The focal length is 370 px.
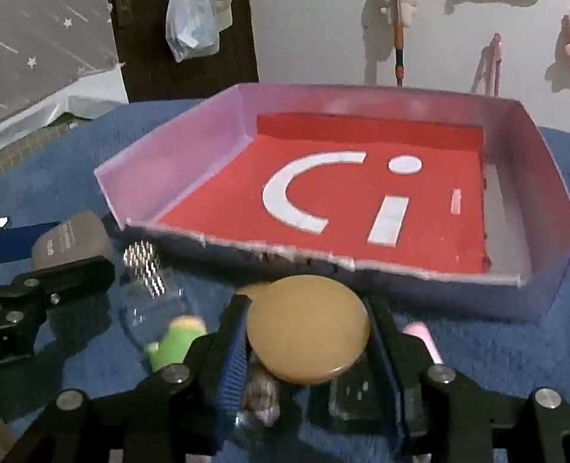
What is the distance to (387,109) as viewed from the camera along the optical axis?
0.35 meters

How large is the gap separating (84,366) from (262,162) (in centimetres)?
26.2

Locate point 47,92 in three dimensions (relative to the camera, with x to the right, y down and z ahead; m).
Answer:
(-0.575, -0.321, 0.699)

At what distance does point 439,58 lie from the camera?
124.5 centimetres

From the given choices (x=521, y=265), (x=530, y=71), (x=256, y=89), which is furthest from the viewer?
(x=530, y=71)

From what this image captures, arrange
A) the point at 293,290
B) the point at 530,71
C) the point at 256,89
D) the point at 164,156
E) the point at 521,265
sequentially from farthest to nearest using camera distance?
the point at 530,71
the point at 256,89
the point at 164,156
the point at 521,265
the point at 293,290

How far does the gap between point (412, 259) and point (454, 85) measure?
53.16 inches

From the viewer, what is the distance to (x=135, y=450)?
0.05 metres

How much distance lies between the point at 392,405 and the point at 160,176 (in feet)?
0.96

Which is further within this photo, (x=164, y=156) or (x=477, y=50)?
(x=477, y=50)

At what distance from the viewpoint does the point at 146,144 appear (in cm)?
29.7

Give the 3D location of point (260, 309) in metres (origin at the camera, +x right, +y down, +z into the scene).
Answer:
(-0.008, 0.025, 0.113)

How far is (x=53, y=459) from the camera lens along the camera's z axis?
48 millimetres

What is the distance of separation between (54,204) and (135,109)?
1.116ft

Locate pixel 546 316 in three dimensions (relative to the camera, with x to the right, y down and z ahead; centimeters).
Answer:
(15.6, 5.4, 17.6)

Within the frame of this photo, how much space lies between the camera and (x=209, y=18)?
1.06 meters

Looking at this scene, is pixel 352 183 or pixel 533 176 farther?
pixel 352 183

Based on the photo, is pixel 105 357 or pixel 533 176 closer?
pixel 105 357

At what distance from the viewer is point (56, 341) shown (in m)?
0.21

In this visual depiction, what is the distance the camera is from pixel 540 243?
0.647ft

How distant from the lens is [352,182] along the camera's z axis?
326mm

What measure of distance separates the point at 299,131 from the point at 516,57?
1240 millimetres

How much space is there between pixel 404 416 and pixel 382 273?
12.0 cm
